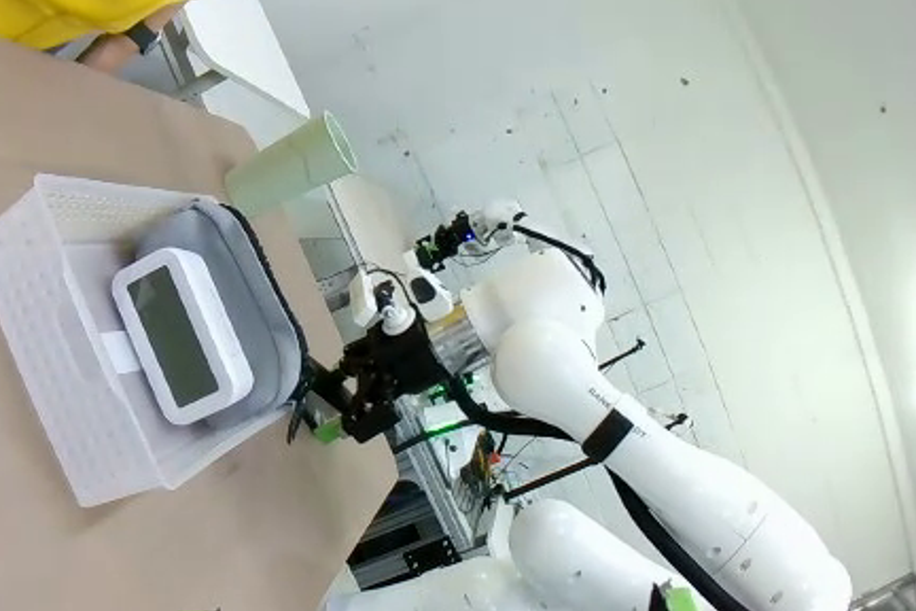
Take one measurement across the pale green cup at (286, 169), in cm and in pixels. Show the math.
Actual size ≈ 7.7 cm
Opposite edges: (274, 143), (299, 197)
Size in pixels = √((299 - 274)² + (197 - 143)²) = 60 px
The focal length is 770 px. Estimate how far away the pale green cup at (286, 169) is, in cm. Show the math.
Distance from the camera = focal length · actual size / size in pixels = 770 · 7.7 / 60 = 98.8 cm
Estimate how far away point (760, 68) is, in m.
2.989
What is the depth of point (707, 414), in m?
3.367
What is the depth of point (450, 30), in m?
3.316
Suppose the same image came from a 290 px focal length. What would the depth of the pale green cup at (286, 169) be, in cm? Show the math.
Distance from the camera = focal length · actual size / size in pixels = 290 · 7.7 / 60 = 37.2 cm
